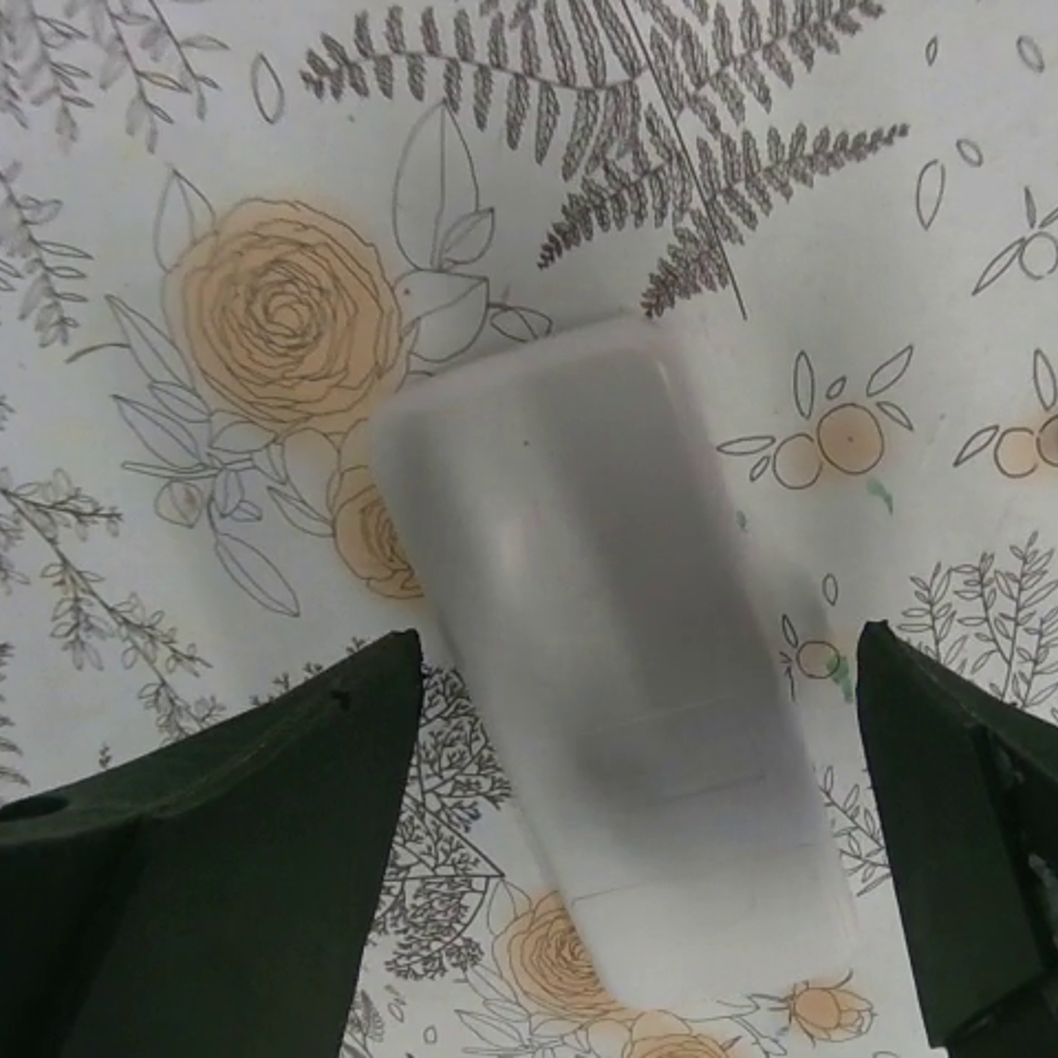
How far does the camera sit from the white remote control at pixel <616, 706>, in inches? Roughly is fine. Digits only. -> 6
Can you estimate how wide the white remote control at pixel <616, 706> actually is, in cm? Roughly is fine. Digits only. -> 5
